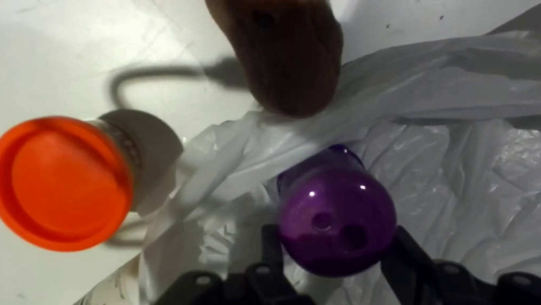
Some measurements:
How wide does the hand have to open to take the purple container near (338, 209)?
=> Approximately 44 mm.
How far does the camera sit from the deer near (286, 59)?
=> Roughly 139 mm.
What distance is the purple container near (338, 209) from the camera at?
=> About 146 mm from the camera.
